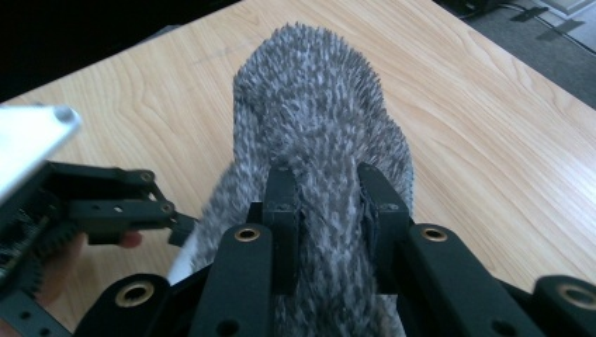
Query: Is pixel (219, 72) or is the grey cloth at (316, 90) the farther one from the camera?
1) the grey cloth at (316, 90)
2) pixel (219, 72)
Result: 2
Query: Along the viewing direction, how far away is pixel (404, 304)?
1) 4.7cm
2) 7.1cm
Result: 2
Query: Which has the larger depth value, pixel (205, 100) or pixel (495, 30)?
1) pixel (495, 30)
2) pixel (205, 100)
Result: 1
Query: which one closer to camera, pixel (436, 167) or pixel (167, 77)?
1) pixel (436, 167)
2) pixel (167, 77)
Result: 1
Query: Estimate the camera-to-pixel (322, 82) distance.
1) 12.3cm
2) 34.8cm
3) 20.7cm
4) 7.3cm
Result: 1
